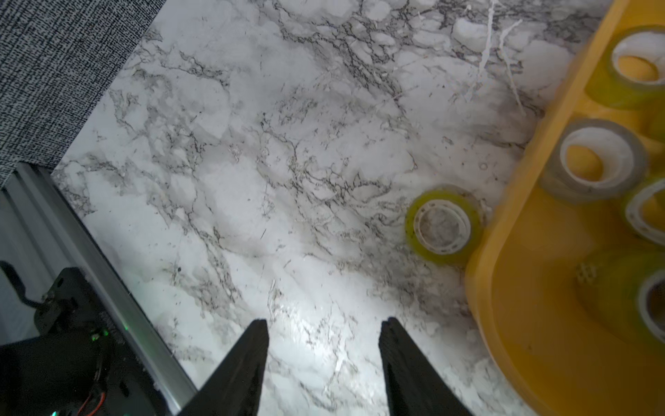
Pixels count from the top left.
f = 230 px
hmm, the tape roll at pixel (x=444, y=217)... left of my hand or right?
right
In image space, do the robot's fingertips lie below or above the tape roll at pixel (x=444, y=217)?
below
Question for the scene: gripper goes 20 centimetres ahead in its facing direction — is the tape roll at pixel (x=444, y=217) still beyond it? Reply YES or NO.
NO
